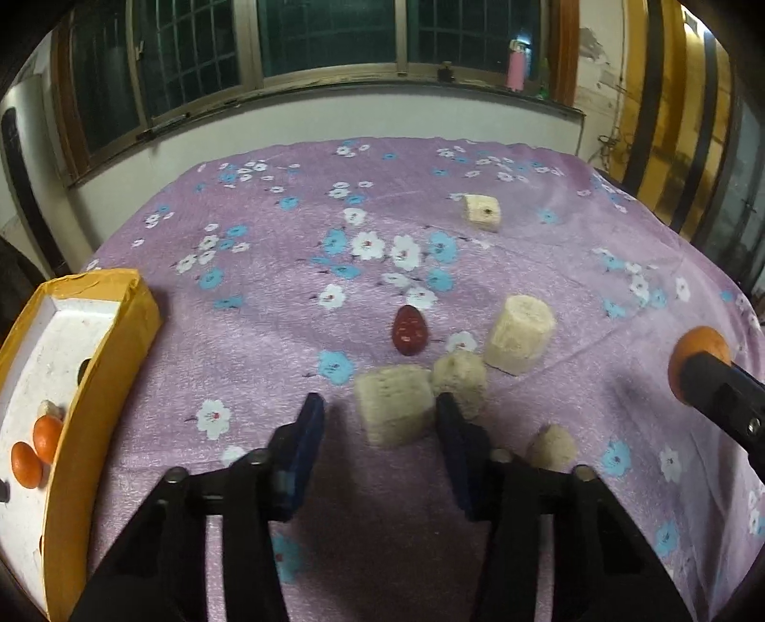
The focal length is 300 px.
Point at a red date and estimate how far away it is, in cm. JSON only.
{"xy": [409, 329], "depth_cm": 14.9}
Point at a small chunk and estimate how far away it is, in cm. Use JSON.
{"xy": [550, 447], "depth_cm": 10.3}
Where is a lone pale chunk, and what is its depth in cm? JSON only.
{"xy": [483, 213], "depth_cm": 21.3}
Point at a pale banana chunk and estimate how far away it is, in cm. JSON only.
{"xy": [392, 408], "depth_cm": 10.6}
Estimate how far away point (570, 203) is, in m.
0.268
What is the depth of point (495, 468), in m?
0.071
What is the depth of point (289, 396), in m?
0.138
